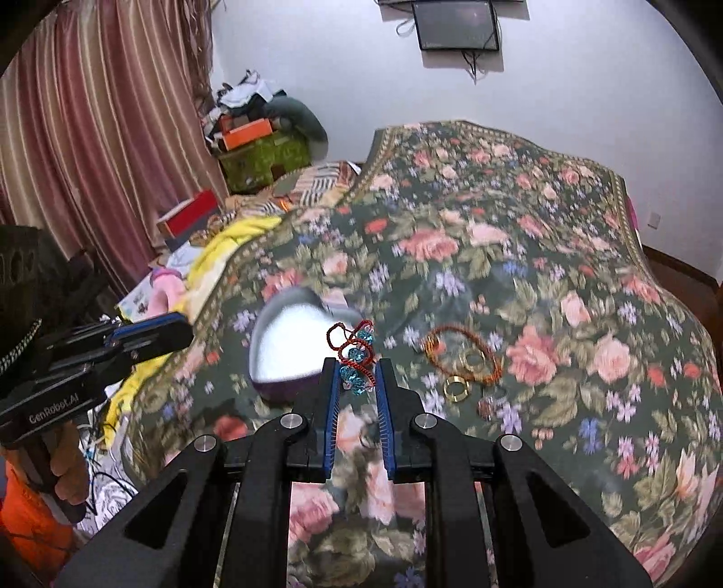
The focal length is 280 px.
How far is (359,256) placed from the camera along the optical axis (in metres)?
0.313

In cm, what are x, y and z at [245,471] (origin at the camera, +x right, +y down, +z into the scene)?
(-2.7, 4.3, 5.6)

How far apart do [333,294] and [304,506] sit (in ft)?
0.654

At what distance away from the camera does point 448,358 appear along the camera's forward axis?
218mm

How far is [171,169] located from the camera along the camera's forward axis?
54.52 inches

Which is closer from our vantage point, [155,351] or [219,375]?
[155,351]

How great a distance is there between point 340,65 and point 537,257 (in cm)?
163.9

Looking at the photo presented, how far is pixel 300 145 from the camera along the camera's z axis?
1.595 m

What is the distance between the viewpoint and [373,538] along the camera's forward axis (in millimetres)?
121

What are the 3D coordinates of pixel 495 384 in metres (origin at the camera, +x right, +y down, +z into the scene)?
(0.112, 0.067, 0.190)

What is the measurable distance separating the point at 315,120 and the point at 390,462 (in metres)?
1.814

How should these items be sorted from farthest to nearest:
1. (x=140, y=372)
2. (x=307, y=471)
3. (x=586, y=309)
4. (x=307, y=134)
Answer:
(x=307, y=134), (x=140, y=372), (x=586, y=309), (x=307, y=471)

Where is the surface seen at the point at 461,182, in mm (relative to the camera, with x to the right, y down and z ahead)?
(249, -265, 565)

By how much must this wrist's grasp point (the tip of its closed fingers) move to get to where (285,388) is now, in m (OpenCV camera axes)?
(-0.050, 0.029, 0.065)

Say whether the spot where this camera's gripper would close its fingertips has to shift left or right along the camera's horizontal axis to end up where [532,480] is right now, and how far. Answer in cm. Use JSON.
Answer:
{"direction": "right", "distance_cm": 4.6}

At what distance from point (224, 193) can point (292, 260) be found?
5.463 ft

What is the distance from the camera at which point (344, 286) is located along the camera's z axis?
29.3cm

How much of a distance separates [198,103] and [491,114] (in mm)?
1931

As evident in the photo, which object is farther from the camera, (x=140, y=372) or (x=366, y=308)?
(x=140, y=372)

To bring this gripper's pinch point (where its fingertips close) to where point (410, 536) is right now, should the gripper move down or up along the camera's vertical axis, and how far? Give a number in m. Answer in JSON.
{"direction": "down", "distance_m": 0.104}

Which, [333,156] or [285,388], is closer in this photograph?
[285,388]

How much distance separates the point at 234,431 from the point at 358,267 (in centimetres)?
20.7

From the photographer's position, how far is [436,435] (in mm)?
71

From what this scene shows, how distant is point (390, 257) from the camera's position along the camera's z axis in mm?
291

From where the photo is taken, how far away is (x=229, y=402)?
0.686 ft

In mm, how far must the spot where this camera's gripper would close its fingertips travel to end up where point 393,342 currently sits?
116

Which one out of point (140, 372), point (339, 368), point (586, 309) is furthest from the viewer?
point (140, 372)
